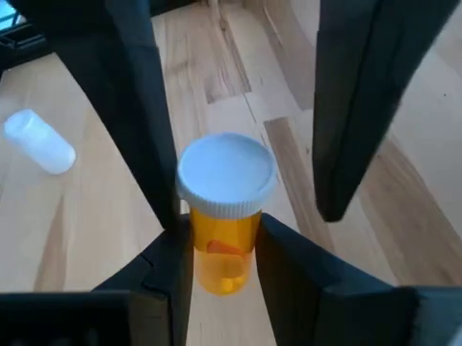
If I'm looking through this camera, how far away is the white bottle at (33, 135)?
Approximately 26.1 centimetres.
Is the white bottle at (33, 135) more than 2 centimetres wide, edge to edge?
Yes.
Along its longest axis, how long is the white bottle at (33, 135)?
Approximately 6.7 centimetres.
